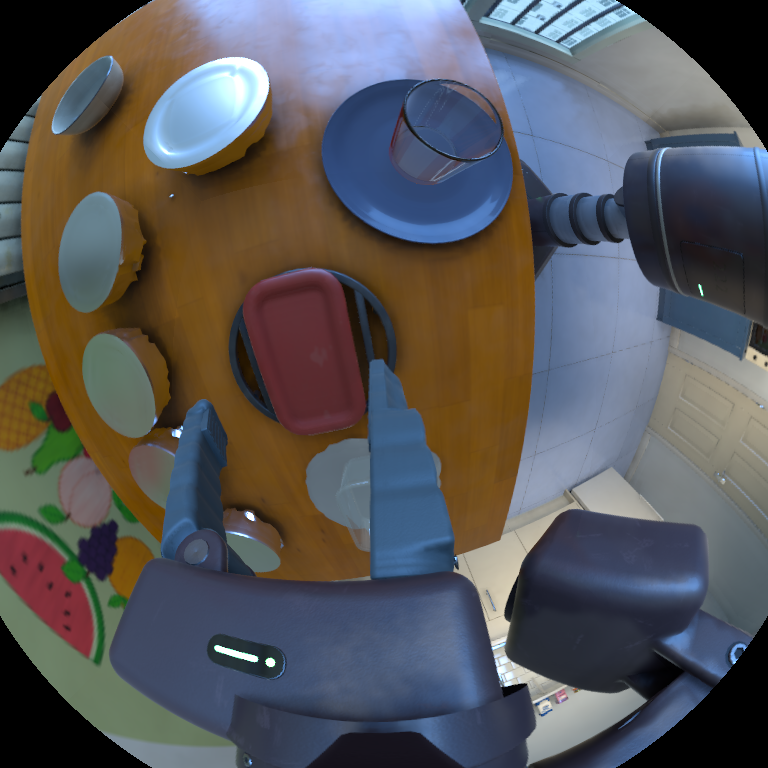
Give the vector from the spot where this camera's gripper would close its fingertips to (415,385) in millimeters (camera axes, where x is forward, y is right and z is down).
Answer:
(125, 45, 2)

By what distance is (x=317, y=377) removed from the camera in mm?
264

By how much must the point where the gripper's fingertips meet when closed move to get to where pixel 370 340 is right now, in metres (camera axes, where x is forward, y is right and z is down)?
(0.076, -0.006, -0.044)

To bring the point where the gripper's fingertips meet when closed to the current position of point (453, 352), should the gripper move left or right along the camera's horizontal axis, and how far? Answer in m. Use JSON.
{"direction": "right", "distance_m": 0.089}

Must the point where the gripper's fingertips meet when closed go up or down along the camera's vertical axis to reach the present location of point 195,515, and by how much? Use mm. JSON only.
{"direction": "down", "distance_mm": 51}

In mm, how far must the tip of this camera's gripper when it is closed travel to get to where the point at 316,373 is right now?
91

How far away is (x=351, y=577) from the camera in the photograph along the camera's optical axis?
0.51 meters

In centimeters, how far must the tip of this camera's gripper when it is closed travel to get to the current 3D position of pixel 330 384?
8.9

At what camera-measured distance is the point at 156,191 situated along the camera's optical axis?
0.557 feet

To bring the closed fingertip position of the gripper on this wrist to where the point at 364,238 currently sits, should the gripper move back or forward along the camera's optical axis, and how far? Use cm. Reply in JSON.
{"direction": "forward", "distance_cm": 4.8}

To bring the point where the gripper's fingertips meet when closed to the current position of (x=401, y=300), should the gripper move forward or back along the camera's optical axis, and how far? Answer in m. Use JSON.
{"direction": "forward", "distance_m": 0.081}

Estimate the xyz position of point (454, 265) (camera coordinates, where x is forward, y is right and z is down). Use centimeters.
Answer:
(26.5, 7.6, -12.7)

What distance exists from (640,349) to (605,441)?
2.613 ft

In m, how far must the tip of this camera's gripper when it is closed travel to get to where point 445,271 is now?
0.16

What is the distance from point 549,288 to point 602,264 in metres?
0.46

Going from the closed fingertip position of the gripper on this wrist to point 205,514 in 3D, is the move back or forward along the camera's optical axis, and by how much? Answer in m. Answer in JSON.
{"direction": "back", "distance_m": 0.105}

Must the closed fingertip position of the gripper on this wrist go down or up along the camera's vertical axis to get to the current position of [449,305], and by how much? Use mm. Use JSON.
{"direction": "up", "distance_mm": 86}

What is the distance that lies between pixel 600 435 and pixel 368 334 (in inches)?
87.08

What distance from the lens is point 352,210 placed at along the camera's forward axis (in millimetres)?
211

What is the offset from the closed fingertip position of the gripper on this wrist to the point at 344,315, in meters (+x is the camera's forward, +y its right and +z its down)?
(0.045, -0.028, -0.062)
